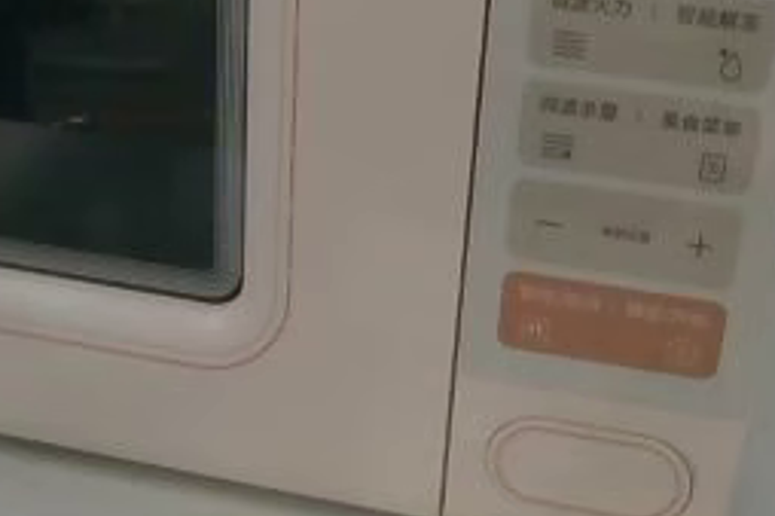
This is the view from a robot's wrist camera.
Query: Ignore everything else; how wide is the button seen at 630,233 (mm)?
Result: 22 millimetres
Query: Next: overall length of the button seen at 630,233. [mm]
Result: 58 millimetres
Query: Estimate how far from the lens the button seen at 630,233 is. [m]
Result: 0.308 metres
